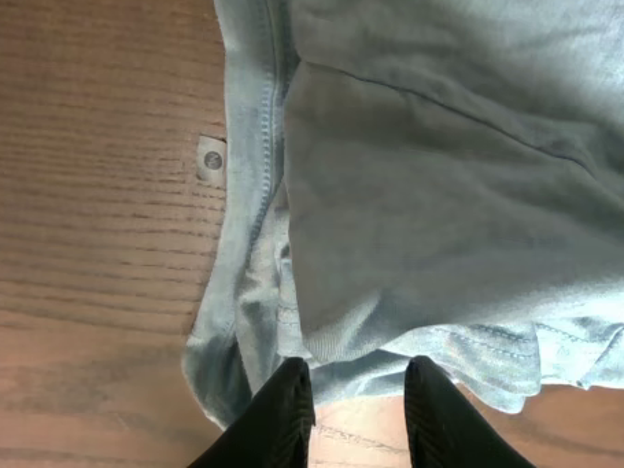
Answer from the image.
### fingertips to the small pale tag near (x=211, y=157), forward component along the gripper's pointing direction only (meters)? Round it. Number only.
0.08

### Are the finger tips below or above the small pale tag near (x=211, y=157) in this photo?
below

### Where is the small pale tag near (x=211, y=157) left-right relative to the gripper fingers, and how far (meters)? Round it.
0.05 left

